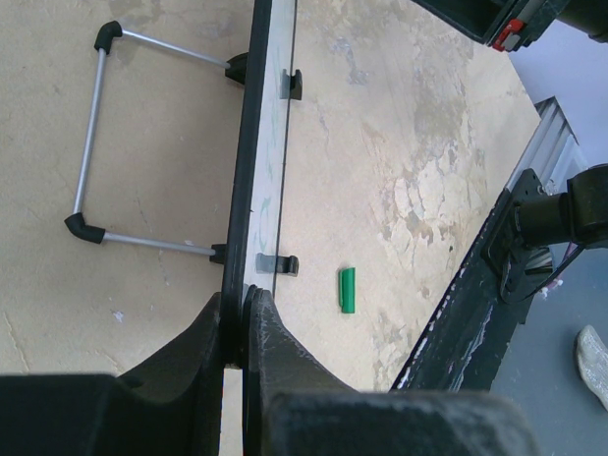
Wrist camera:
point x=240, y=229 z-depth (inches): 4.6
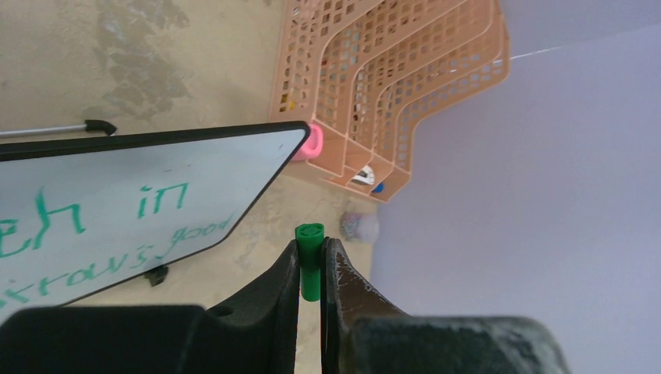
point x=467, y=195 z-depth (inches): 27.5
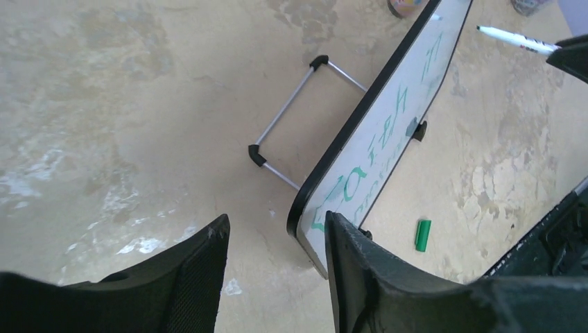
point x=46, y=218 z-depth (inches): 10.0
